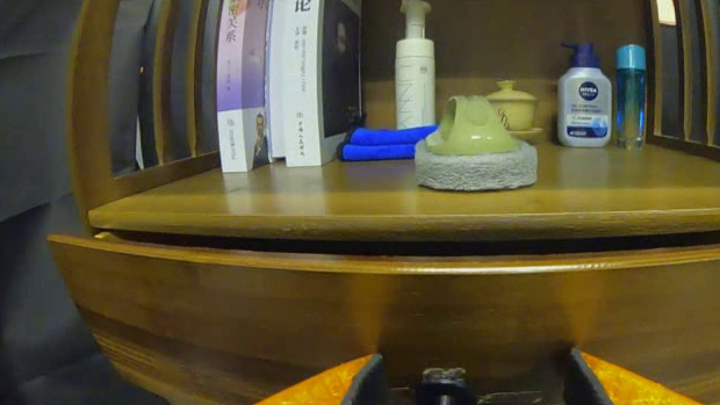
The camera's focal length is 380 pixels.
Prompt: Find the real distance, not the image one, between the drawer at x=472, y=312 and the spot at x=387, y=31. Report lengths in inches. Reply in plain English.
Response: Close to 18.8 inches.

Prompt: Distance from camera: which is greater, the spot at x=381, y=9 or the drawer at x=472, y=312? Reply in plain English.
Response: It would be the spot at x=381, y=9.

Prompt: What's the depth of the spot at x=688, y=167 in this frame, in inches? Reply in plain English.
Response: I'd estimate 9.0 inches.

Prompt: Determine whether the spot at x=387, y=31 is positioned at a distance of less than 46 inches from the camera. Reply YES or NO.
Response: YES

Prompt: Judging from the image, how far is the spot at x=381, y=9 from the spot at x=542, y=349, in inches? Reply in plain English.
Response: They're about 20.6 inches apart.

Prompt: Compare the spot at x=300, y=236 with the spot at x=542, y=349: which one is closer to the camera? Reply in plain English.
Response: Looks like the spot at x=542, y=349.

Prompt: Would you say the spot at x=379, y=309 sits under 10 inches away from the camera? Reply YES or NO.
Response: YES

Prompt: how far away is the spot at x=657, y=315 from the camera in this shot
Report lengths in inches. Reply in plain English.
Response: It's 4.3 inches away.

